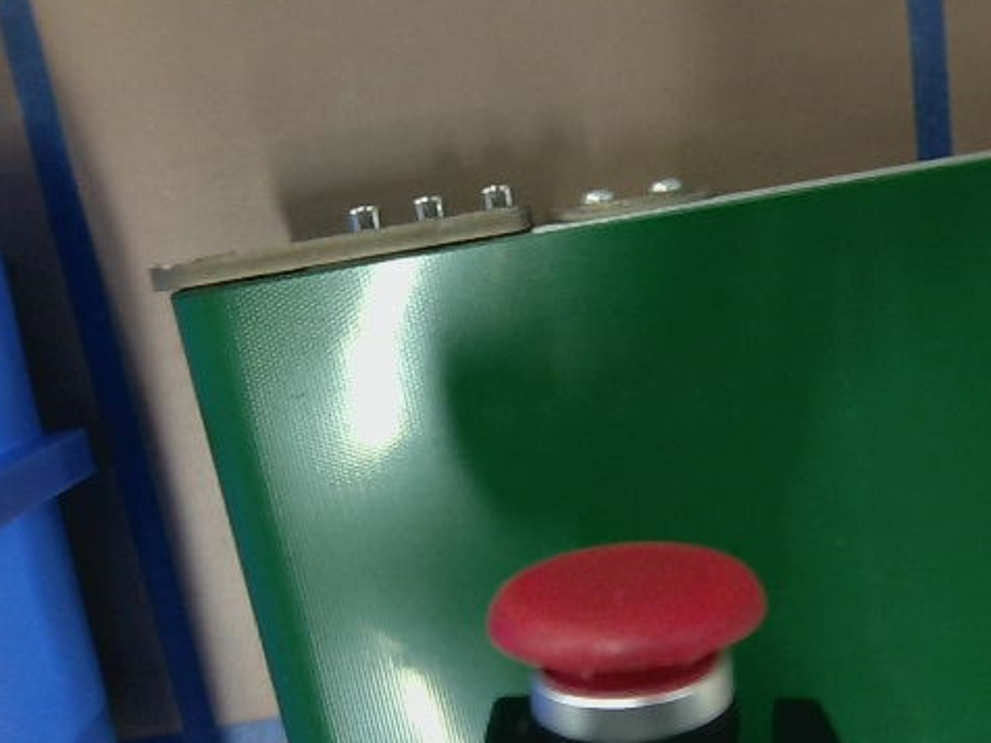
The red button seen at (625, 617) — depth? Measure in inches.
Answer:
5.5 in.
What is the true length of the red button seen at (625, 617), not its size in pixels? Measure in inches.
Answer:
1.7 in.
